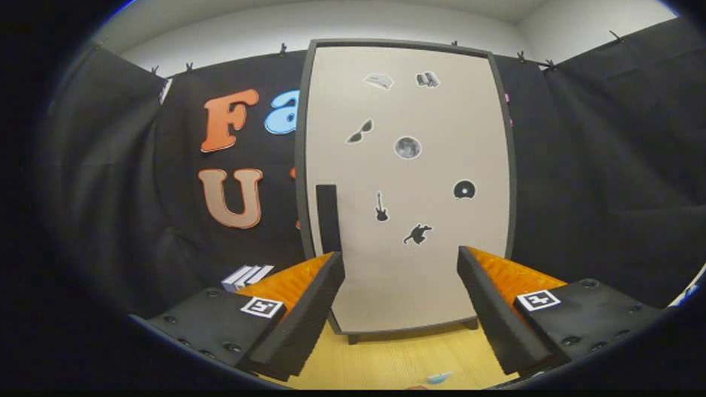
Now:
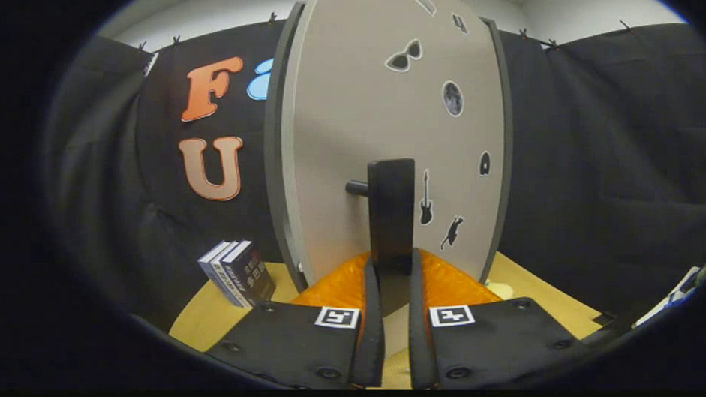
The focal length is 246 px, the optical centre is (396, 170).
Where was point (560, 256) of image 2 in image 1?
[575, 271]
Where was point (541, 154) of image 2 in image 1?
[548, 175]
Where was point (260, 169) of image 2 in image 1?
[281, 200]
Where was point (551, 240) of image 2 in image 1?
[565, 256]
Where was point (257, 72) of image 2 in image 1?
[274, 106]
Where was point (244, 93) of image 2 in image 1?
[262, 126]
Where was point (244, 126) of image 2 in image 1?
[263, 159]
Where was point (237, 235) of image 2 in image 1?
[259, 260]
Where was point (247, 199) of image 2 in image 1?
[267, 228]
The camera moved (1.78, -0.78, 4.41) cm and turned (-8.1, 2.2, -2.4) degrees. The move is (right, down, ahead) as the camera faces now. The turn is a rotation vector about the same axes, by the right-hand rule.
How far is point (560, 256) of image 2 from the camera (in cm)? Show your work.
Match in image 1: (575, 271)
Lens distortion: too large to triangulate
Depth ~ 98.5 cm
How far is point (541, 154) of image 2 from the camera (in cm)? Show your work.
Match in image 1: (548, 175)
Lens distortion: too large to triangulate
Depth ~ 103.8 cm
